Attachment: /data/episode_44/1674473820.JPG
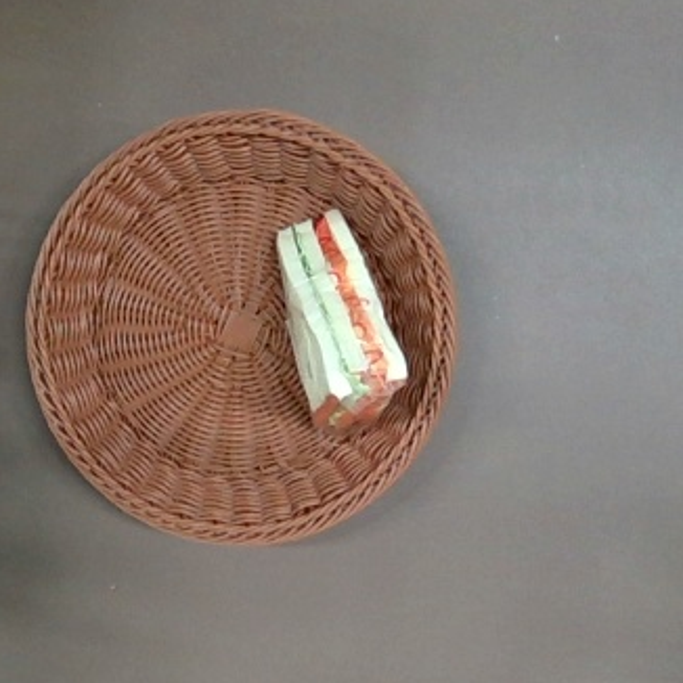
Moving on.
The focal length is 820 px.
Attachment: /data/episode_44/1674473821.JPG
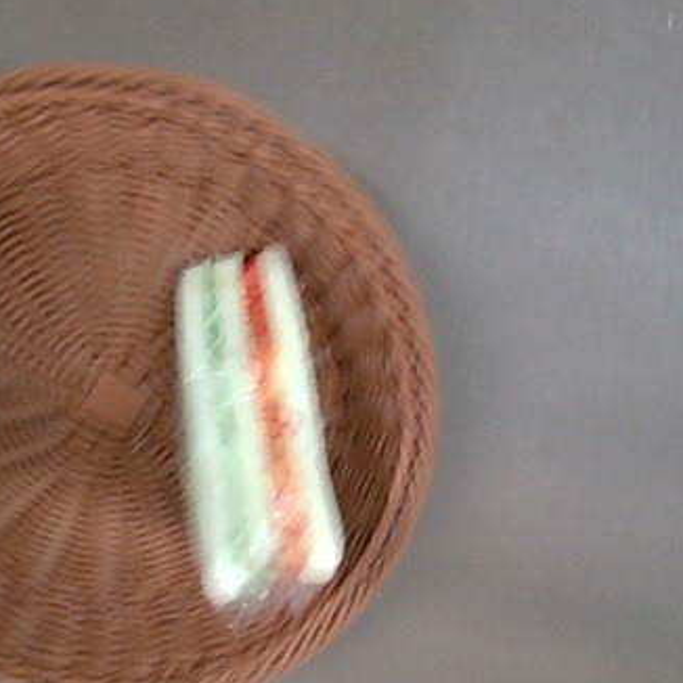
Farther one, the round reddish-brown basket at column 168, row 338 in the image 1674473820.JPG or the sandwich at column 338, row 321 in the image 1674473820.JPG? round reddish-brown basket
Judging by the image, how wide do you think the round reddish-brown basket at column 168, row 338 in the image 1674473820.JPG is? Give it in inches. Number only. 11.4
